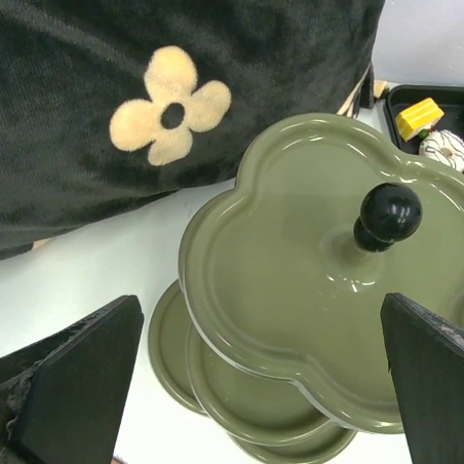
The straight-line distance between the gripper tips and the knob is 9.2 cm.
